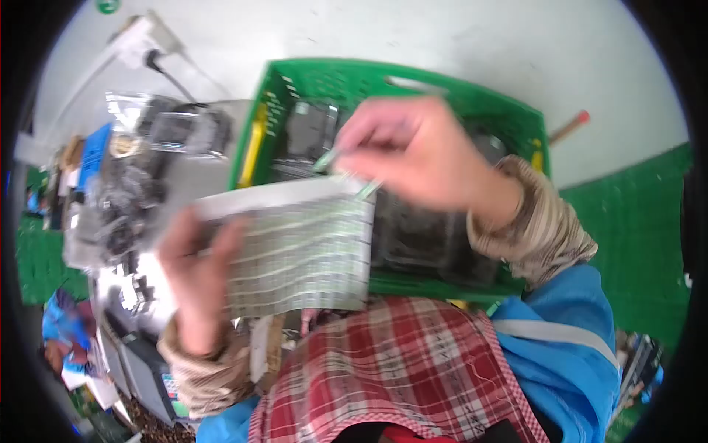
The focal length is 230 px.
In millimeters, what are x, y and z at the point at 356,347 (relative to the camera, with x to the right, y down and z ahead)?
(4, 140, 227)

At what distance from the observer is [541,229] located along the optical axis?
0.150 m

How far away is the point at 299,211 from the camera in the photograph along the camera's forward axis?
23.6 centimetres

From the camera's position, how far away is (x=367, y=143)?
0.175m

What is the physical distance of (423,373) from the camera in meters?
0.169

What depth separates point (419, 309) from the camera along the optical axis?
249 mm

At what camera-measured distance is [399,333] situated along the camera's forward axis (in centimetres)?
21.5

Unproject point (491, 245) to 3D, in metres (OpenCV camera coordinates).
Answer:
(0.136, 0.024, 0.192)

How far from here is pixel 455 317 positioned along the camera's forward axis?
0.210 meters

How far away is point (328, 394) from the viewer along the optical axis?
0.502 ft

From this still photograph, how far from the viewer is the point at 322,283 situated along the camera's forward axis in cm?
31.1

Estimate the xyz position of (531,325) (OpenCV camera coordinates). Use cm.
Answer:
(15.7, 9.1, 13.8)
